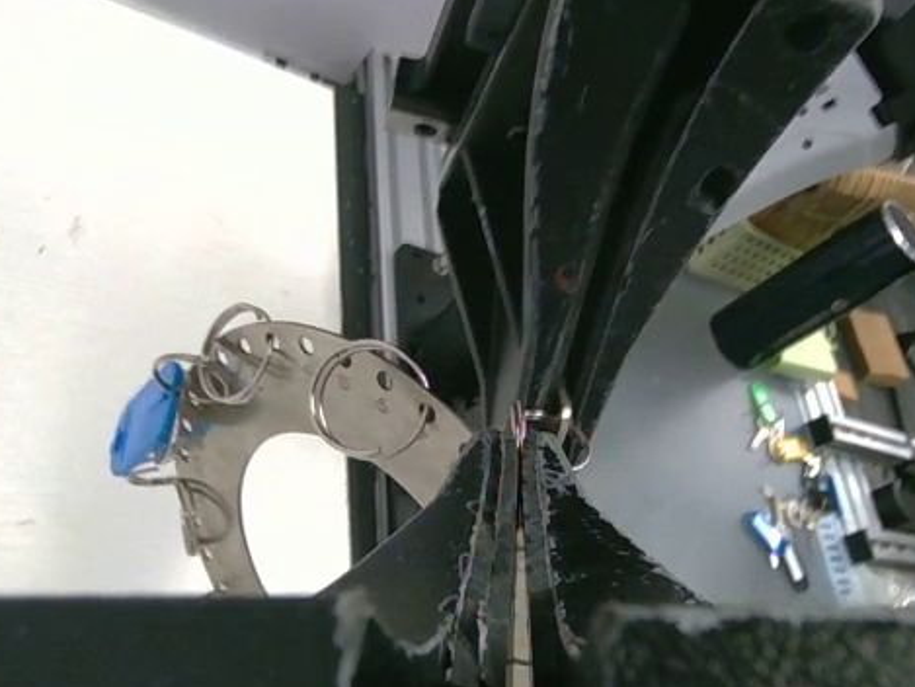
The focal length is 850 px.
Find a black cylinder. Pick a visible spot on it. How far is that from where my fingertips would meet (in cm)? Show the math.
Where the fingertips would meet: at (521, 450), depth: about 14.9 cm
Black cylinder: at (878, 250), depth: about 74.1 cm
Ahead = object depth - fingertip depth = 74.1 - 14.9 = 59.2 cm
Right of the fingertips: about 30.8 cm
Down from the fingertips: about -10.2 cm
Total distance = sqrt(ahead^2 + right^2 + down^2) = sqrt(59.2^2 + 30.8^2 + (-10.2)^2) = 67.5 cm
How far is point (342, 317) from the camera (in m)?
0.58
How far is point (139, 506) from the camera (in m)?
0.43
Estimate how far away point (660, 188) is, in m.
0.17
